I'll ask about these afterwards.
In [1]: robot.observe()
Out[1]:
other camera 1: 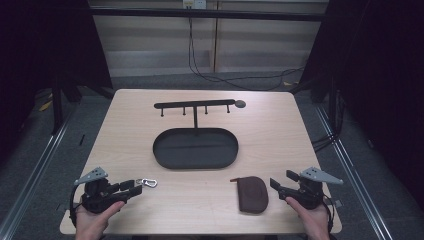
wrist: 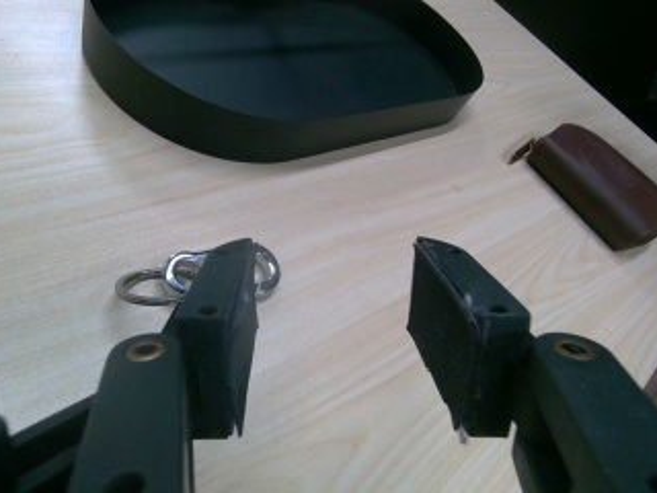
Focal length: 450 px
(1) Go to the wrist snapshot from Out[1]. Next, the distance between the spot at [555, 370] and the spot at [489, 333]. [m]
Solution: My estimate is 0.011m.
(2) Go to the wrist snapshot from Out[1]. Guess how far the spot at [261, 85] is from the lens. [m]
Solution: Roughly 0.262m.
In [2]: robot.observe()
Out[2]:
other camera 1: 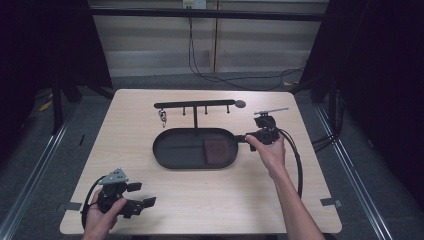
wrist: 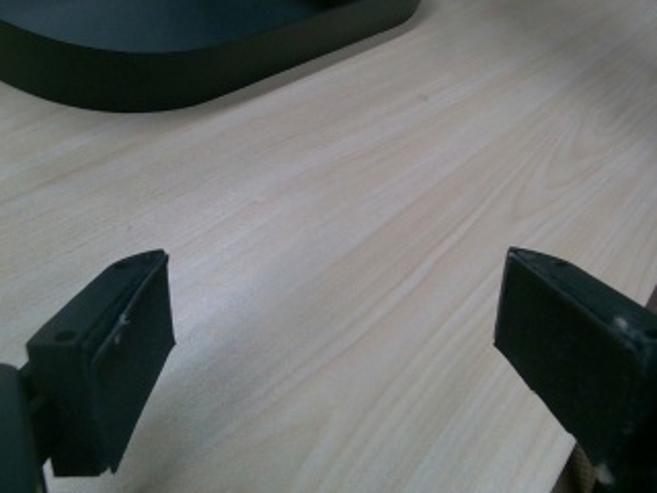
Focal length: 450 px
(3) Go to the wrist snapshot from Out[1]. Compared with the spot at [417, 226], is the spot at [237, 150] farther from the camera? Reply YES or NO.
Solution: NO
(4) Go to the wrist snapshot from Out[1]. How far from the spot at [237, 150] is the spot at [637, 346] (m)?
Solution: They're about 0.257m apart.
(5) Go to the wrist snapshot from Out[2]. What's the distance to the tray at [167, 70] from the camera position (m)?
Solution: Roughly 0.164m.
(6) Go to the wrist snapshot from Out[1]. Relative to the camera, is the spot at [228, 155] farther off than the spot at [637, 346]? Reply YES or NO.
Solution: NO
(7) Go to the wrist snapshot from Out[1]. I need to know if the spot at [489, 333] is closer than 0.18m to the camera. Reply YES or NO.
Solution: YES
